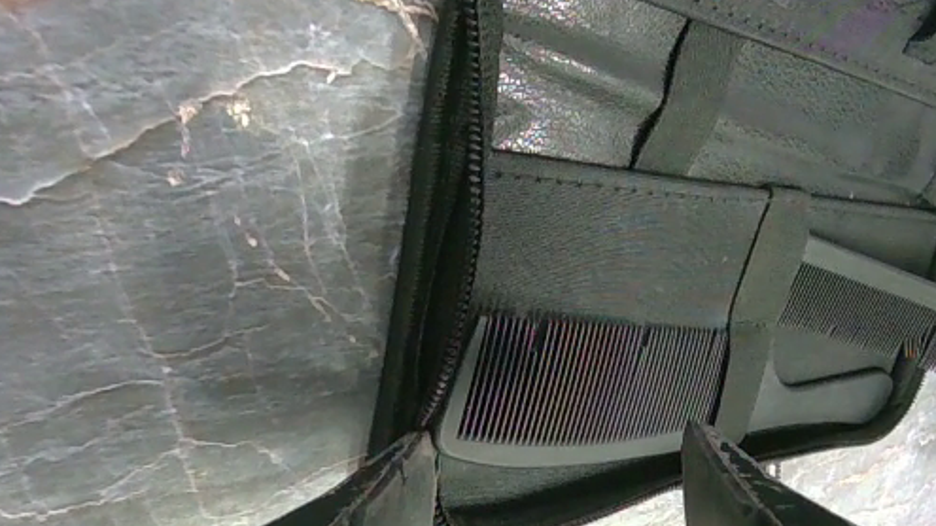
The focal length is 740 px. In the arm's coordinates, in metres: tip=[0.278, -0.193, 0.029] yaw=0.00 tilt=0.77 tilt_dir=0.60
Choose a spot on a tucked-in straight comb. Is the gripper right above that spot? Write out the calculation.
Tucked-in straight comb: at (592, 385)
Spot straight below the gripper: (519, 419)
Offset right in the picture ≈ 0.022 m
Offset up in the picture ≈ 0.000 m
Picture right, in the arm's axes = (cos(yaw), sin(yaw)) = (cos(0.00), sin(0.00)) = (1.000, 0.000)
Picture up, in the arm's axes = (-sin(yaw), cos(yaw)) = (0.000, 1.000)
Move = offset right · picture right + offset up · picture up = 0.022 · (1.000, 0.000) + 0.000 · (0.000, 1.000) = (0.022, 0.000) m
Goal = tip + move = (0.278, -0.193) + (0.022, 0.000) = (0.300, -0.193) m
Length of the move = √(0.022² + 0.000²) = 0.022 m
Lined up (within 0.02 m)? 0.022 ≥ 0.02, so no
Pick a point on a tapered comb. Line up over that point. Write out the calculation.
Tapered comb: at (876, 309)
Spot straight below the gripper: (519, 419)
Offset right in the picture ≈ 0.146 m
Offset up in the picture ≈ -0.015 m, after correcting for the viewing angle (in raw pixels, the point is above the landing spot)
Picture right, in the arm's axes = (cos(yaw), sin(yaw)) = (cos(0.00), sin(0.00)) = (1.000, 0.000)
Picture up, in the arm's axes = (-sin(yaw), cos(yaw)) = (0.000, 1.000)
Move = offset right · picture right + offset up · picture up = 0.146 · (1.000, 0.000) + (-0.015) · (0.000, 1.000) = (0.146, -0.015) m
Goal = tip + move = (0.278, -0.193) + (0.146, -0.015) = (0.424, -0.208) m
Length of the move = √(0.146² + (-0.015)²) = 0.147 m
Lined up already (within 0.02 m)? 0.147 ≥ 0.02, so no
